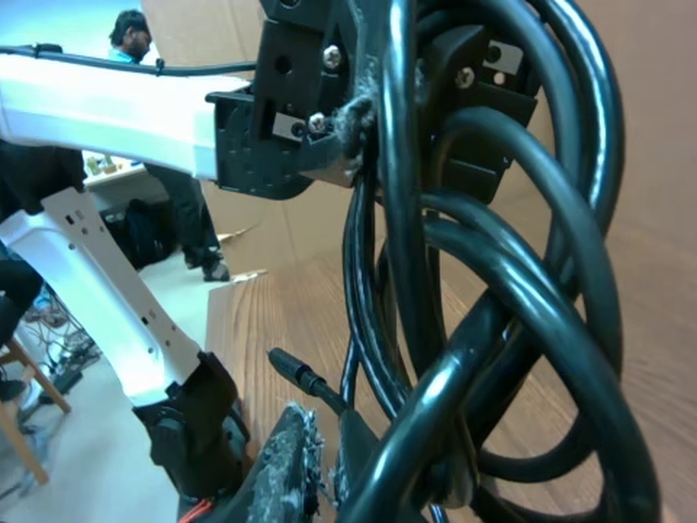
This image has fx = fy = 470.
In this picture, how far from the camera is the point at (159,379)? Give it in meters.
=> About 0.414 meters.
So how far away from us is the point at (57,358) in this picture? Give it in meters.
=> About 2.296 meters.
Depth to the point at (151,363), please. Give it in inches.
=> About 16.3 inches.
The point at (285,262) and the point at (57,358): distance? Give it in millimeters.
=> About 1891 millimeters.
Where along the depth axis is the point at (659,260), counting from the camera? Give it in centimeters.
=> About 75.9 centimeters.
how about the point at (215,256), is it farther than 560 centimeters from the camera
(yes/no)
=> No.
